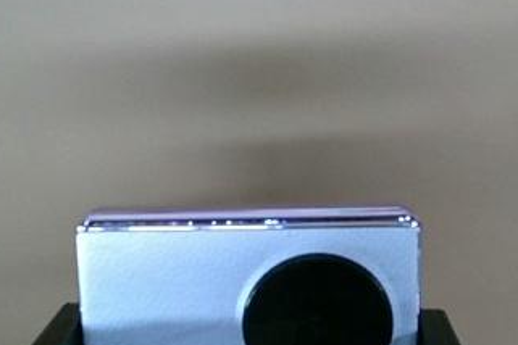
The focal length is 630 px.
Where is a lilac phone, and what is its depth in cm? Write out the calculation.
Location: (252, 339)
Edge pixels: (84, 339), (415, 339)
Span in the image = 415 - 84 = 331 px
Real span ≈ 7.2 cm
Depth = focal length × real span / span in the image = 630 × 7.2 / 331 = 13.7 cm
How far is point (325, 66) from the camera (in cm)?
29.7
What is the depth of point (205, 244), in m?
0.13
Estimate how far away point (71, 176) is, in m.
0.30
